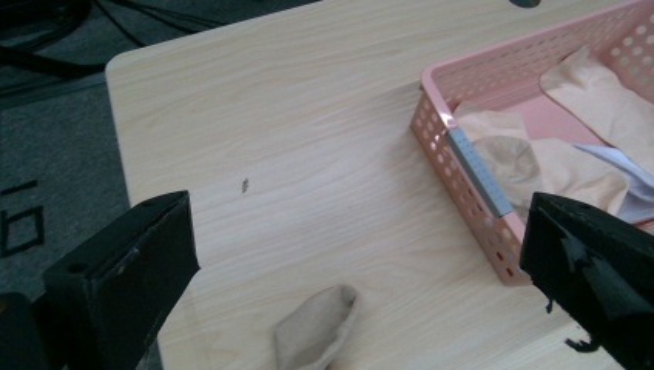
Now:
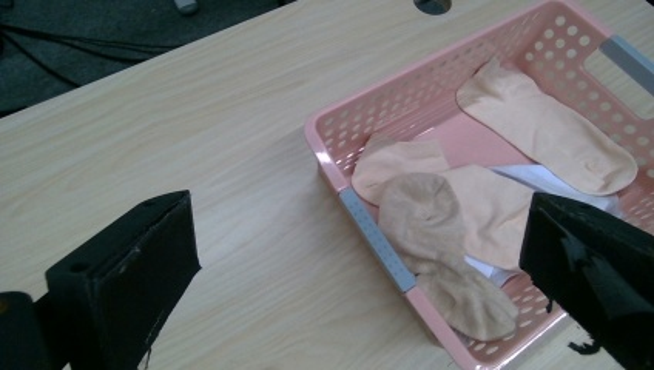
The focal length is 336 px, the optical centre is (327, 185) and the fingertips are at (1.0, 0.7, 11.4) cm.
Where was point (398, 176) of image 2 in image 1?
[486, 137]
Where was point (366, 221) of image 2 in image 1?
[471, 154]
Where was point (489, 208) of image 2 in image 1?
[567, 175]
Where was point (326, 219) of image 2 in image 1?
[414, 167]
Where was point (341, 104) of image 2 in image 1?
[451, 61]
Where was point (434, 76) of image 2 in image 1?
[528, 54]
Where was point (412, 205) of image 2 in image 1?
[495, 164]
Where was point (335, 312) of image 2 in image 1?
[418, 244]
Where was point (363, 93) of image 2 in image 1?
[468, 56]
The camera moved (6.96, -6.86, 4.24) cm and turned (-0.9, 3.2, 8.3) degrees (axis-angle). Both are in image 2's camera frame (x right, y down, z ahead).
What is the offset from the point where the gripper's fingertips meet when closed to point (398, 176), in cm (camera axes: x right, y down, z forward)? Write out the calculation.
Same point in image 1: (486, 137)
Lens distortion: small
With the camera's turn undone = (486, 137) rotated by (0.9, -3.2, -8.3) degrees = (455, 112)
Parallax in y = 112 − 176 = -64 px
Pixels from centre = 112 − 185 = -73 px
Depth = (focal length × move down − pixels from centre × move ahead) / parallax = (336 × (-6.86) − (-73) × 4.24) / (-64) = (-2304.96 − (-309.52)) / (-64) = -1995.44 / (-64) = 31.2 cm
Right of the camera = (x − centre x) × depth / focal length = (398 − 327) × 31.2 / 336 = 6.6 cm
Down from the camera = (y − centre y) × depth / focal length = (176 − 185) × 31.2 / 336 = -0.8 cm
Offset = (right, down, depth) − fingertips = (6.6, -0.8, 31.2) − (1.0, 0.7, 11.4) = (5.6, -1.5, 19.8) cm
Between the fingers? no
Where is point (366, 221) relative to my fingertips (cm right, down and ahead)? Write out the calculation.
Same point in image 1: (471, 154)
Lens distortion: small
With the camera's turn undone = (471, 154) rotated by (0.9, -3.2, -8.3) degrees = (443, 131)
Parallax in y = 131 − 221 = -90 px
Pixels from centre = 131 − 185 = -54 px
Depth = (focal length × move down − pixels from centre × move ahead) / parallax = (336 × (-6.86) − (-54) × 4.24) / (-90) = (-2304.96 − (-228.96)) / (-90) = -2076 / (-90) = 23.1 cm
Right of the camera = (x − centre x) × depth / focal length = (366 − 327) × 23.1 / 336 = 2.7 cm
Down from the camera = (y − centre y) × depth / focal length = (221 − 185) × 23.1 / 336 = 2.5 cm
Offset = (right, down, depth) − fingertips = (2.7, 2.5, 23.1) − (1.0, 0.7, 11.4) = (1.7, 1.8, 11.7) cm
Between the fingers? no
